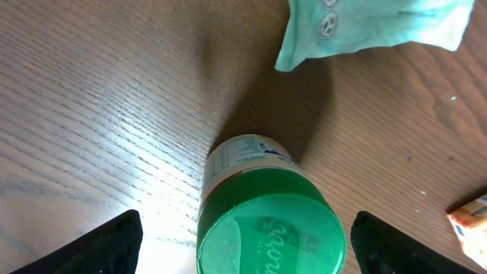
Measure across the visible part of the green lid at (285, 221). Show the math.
Physical size ~ 5.8 cm
Endpoints: (199, 221), (338, 221)
Apparent size = 338 - 199 = 139 px
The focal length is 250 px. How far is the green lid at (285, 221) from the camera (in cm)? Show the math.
Distance from the camera = focal length * physical size / apparent size = 250 * 5.8 / 139 = 10.4 cm
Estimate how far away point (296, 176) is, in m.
0.112
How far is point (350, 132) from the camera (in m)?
0.185
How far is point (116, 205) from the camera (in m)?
0.179
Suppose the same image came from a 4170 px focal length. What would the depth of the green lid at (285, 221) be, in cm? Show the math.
Distance from the camera = focal length * physical size / apparent size = 4170 * 5.8 / 139 = 174.0 cm
